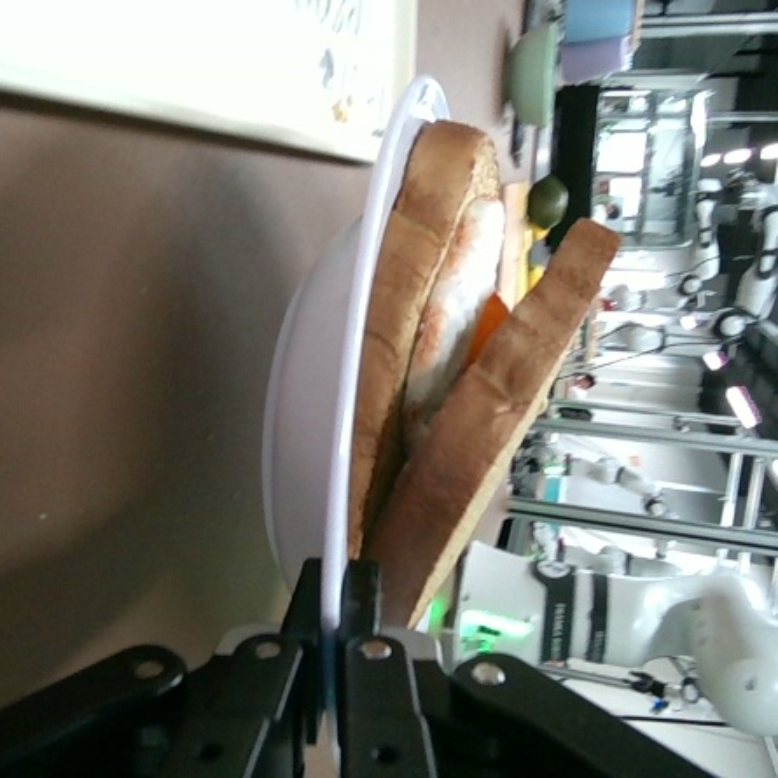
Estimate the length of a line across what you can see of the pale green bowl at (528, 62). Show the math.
Actual size ≈ 11.9 cm
Edges: (525, 123), (533, 28)
Size in the image = sqrt((533 - 525)^2 + (123 - 28)^2) = 95 px
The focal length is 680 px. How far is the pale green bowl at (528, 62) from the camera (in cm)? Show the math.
Depth = focal length * actual size / size in the image = 680 * 11.9 / 95 = 85.2 cm
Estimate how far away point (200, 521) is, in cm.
22.9
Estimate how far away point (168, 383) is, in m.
0.207
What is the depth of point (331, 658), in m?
0.129
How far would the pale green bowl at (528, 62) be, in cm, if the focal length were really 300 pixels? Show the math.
Depth = focal length * actual size / size in the image = 300 * 11.9 / 95 = 37.6 cm
